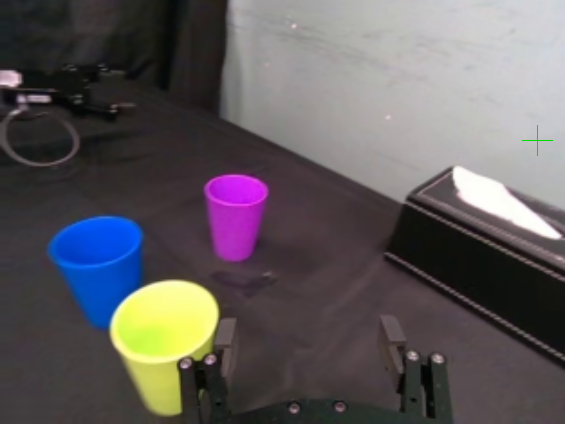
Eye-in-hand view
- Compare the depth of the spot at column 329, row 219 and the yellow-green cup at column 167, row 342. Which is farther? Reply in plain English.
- the spot at column 329, row 219
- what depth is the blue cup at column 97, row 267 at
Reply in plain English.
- Depth: 0.249 meters.
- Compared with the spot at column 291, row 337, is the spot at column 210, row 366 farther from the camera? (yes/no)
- no
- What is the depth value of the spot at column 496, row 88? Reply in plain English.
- I'd say 0.621 meters.
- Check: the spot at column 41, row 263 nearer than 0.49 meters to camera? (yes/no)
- yes
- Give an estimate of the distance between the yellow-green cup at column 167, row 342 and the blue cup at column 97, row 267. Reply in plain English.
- roughly 0.075 meters
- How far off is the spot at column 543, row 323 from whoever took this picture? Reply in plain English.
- 0.321 meters from the camera.
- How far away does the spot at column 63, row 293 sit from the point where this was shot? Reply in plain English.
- I'd estimate 0.326 meters.
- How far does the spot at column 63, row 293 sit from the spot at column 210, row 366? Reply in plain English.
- Around 0.251 meters, point to point.
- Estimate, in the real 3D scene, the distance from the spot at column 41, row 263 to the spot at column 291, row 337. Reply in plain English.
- That's roughly 0.267 meters.
